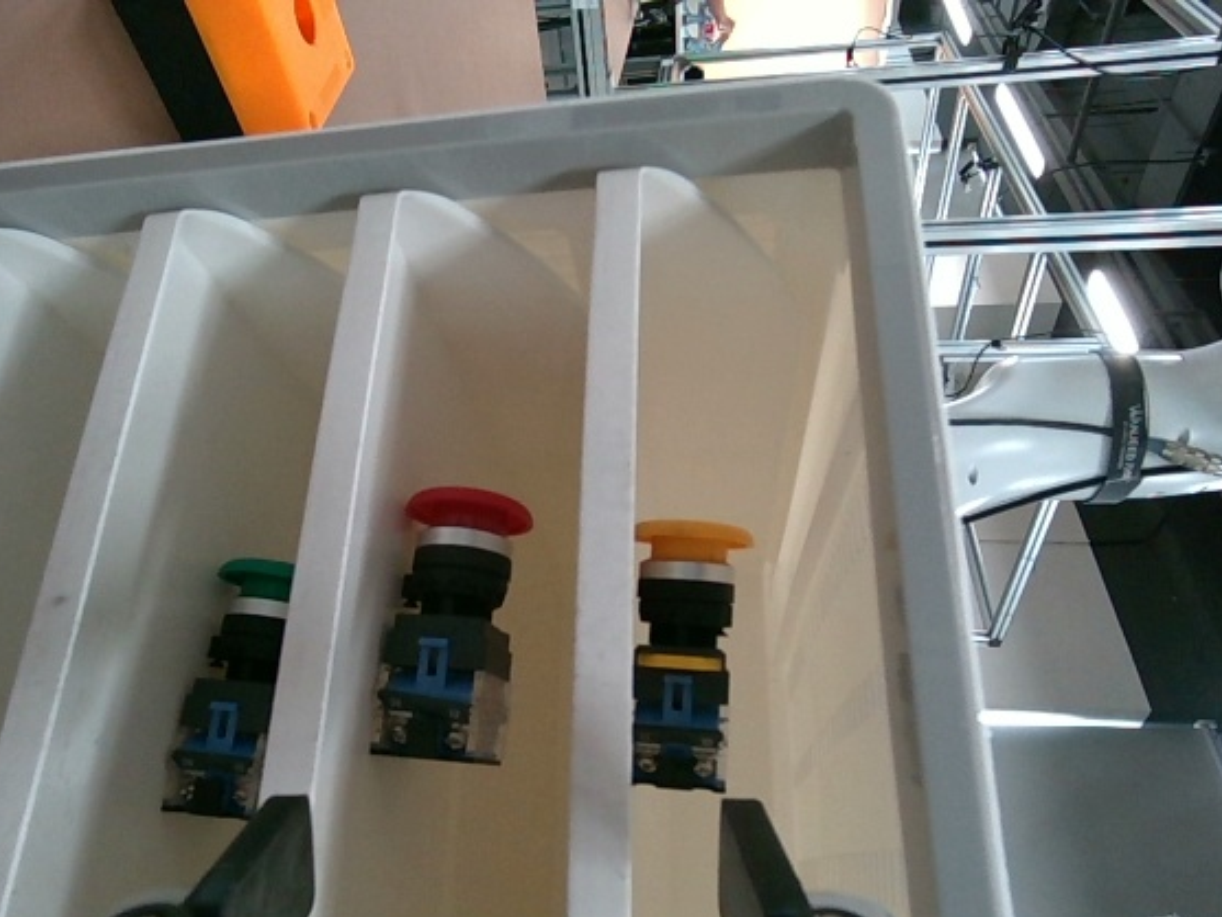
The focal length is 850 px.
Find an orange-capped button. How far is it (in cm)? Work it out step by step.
Location: (689, 637)
Opposite edges: (687, 788), (694, 521)
Size in the image = √((694 - 687)² + (788 - 521)²) = 267 px
True size ≈ 7.8 cm
Distance from the camera = focal length × true size / size in the image = 850 × 7.8 / 267 = 24.8 cm
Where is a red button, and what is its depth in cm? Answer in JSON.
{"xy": [455, 637], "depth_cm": 23.8}
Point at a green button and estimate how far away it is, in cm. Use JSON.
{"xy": [240, 694], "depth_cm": 25.1}
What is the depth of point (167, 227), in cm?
24.6
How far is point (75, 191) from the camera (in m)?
0.249
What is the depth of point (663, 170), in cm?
22.9
